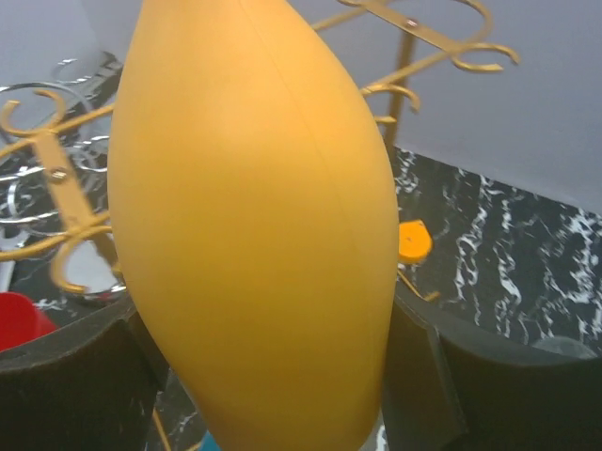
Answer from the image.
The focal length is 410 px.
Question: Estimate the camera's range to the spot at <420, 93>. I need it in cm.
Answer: Approximately 58.9 cm.

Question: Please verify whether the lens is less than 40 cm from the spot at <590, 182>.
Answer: No.

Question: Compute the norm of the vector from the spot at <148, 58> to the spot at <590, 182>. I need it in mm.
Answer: Approximately 659 mm.

